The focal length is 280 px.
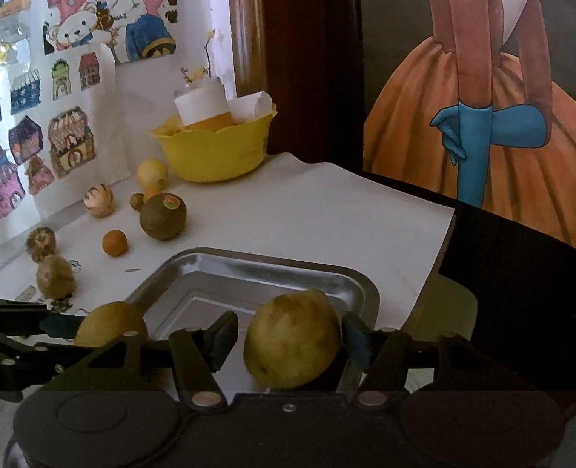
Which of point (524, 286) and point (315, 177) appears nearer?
point (315, 177)

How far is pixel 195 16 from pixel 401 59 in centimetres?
42.5

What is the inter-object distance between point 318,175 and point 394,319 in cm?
28.4

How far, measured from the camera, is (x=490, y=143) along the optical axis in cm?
43.2

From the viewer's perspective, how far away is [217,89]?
0.379m

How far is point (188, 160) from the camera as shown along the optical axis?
0.387m

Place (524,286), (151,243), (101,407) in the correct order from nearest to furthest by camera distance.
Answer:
(101,407), (151,243), (524,286)

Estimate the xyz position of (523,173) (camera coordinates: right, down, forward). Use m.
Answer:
(0.469, -0.130, 0.408)

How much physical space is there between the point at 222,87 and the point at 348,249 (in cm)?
31.3

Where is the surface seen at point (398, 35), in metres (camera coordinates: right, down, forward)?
(0.223, -0.412, 0.439)

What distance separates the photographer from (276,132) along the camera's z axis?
0.516 metres

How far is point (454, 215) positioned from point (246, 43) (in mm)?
444

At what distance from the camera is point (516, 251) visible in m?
0.480

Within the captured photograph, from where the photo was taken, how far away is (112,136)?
39.0cm

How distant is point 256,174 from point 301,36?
32.3 cm

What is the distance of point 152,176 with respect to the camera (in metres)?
0.409

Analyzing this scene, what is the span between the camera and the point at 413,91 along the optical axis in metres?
0.489

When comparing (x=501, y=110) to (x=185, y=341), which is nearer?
(x=185, y=341)

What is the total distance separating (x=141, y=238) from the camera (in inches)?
12.58

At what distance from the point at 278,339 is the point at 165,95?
1.655 ft

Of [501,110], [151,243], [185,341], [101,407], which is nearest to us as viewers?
[101,407]

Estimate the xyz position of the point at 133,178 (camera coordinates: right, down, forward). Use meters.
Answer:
(-0.280, -0.105, 0.450)

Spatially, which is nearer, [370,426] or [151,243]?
[370,426]
